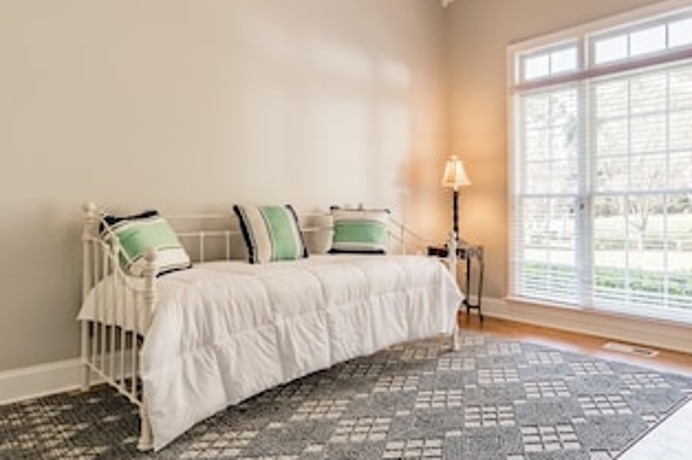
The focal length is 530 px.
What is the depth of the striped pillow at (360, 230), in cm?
335.4
